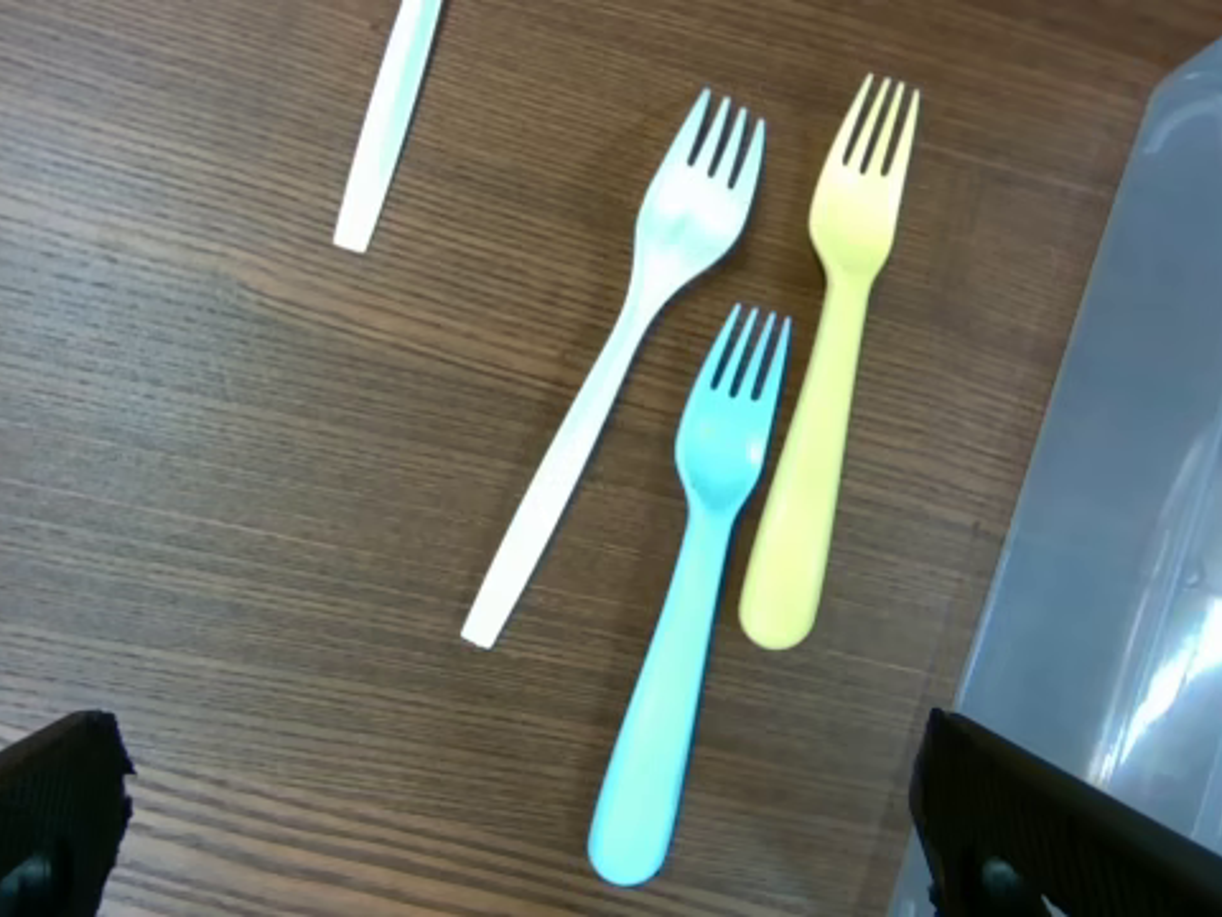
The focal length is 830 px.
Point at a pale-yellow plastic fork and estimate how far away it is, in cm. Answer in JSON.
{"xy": [864, 174], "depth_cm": 23.4}
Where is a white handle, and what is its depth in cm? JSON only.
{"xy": [568, 449], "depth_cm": 22.6}
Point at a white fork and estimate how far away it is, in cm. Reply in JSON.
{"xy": [701, 194], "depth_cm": 21.9}
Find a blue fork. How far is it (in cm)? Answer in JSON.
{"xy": [729, 416], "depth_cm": 22.9}
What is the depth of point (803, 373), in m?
0.235
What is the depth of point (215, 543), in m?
0.216
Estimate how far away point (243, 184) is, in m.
0.219
